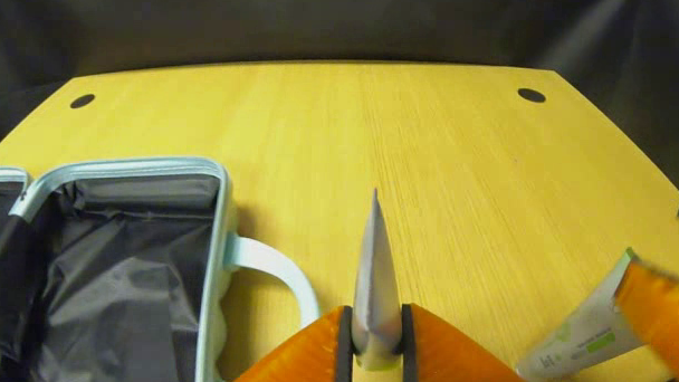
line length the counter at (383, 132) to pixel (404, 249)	18.9cm
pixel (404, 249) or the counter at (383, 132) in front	Pixel (404, 249)
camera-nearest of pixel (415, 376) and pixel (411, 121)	Pixel (415, 376)
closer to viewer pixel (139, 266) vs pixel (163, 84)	Pixel (139, 266)
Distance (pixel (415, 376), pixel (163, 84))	62.2cm
